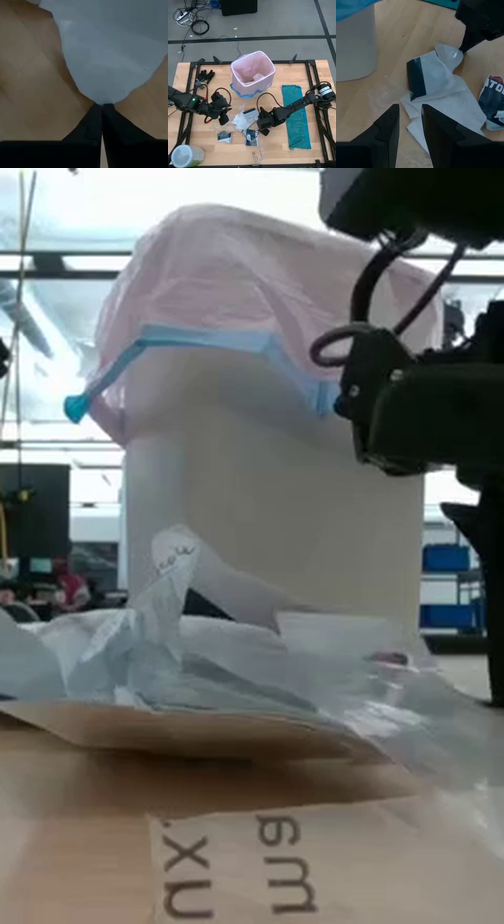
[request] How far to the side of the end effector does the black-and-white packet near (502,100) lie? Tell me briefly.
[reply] 0.168 m to the right, roughly.
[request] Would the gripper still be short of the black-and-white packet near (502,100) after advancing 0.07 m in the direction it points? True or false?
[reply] true
